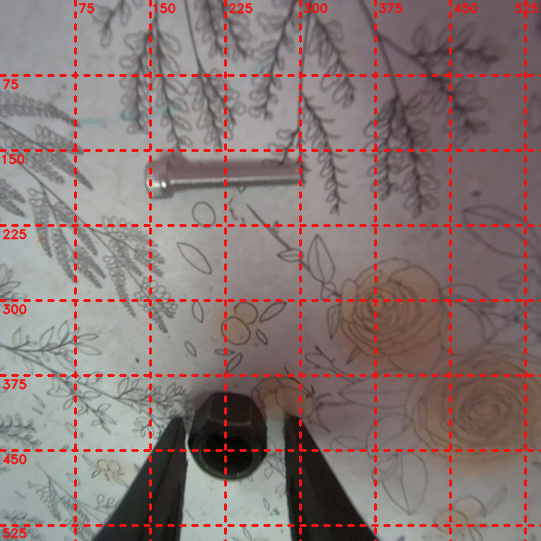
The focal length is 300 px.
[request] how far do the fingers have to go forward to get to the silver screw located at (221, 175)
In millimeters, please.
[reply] about 12 millimeters
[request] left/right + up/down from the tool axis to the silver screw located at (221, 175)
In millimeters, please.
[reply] left: 4 millimeters, up: 73 millimeters
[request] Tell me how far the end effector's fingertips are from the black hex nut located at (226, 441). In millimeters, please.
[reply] about 7 millimeters
